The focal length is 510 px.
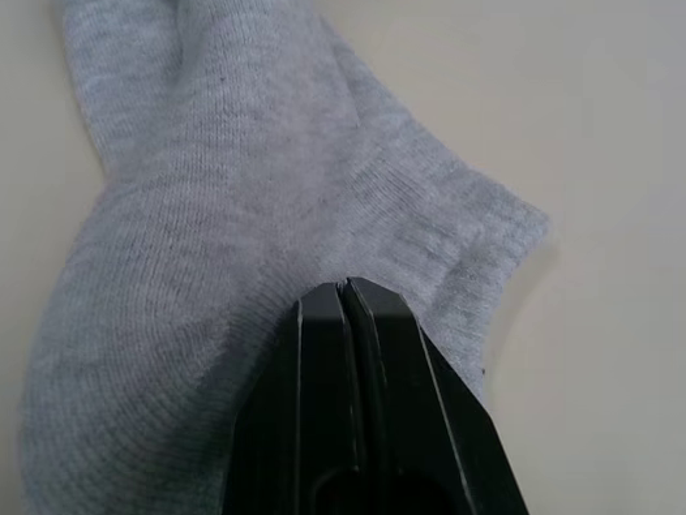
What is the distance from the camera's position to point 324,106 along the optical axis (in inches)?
4.11

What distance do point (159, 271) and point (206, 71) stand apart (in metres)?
0.043

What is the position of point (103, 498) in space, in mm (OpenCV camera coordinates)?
(-30, 31, 64)

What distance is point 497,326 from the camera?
10.3cm

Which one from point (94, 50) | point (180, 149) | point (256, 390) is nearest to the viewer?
point (256, 390)

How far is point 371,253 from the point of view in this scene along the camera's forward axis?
106mm

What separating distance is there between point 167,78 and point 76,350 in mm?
73

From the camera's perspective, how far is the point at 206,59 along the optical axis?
3.86 inches

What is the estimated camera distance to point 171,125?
92mm

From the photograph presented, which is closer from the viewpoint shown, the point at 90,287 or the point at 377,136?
the point at 90,287

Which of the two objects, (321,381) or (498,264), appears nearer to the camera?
(321,381)

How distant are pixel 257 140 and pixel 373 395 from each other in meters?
0.049

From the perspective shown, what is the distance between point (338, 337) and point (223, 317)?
0.067 feet

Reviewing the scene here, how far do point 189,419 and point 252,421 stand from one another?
1.4 cm

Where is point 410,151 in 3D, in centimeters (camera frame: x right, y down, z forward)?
(1.5, -2.4, 11.5)

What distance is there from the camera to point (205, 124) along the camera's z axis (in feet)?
0.288

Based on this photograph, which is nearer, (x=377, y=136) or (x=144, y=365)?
(x=144, y=365)

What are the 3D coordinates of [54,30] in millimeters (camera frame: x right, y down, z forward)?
(-81, -64, 138)

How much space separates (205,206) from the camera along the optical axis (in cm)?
8.6

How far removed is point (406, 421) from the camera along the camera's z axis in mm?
61

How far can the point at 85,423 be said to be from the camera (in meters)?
0.065

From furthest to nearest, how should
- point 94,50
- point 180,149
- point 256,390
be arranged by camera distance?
point 94,50 → point 180,149 → point 256,390

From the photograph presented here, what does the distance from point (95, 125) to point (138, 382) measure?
72mm
